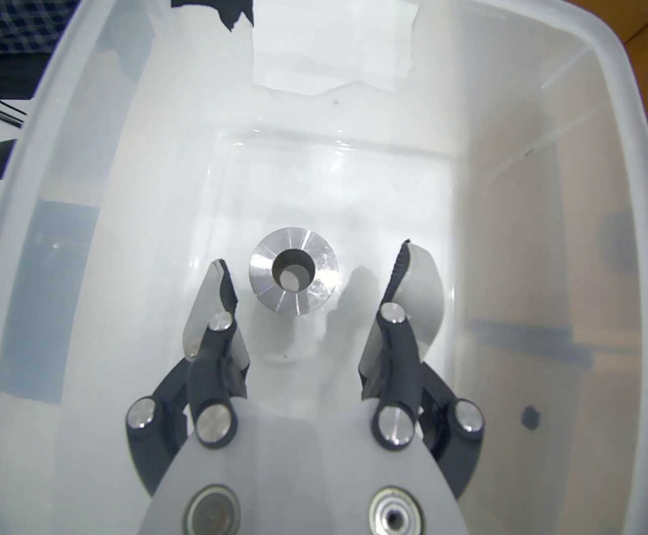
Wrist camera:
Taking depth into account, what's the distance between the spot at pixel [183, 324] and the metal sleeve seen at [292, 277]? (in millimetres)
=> ~79 mm
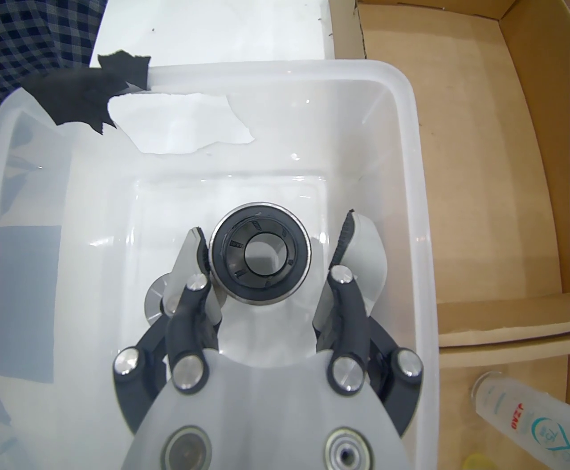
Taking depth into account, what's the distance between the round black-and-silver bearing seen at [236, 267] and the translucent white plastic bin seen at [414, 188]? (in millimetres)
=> ~87 mm
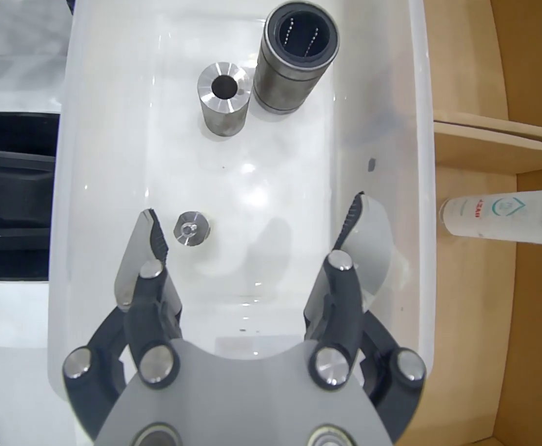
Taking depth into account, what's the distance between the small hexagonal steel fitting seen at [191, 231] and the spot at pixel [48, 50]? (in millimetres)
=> ~1041 mm
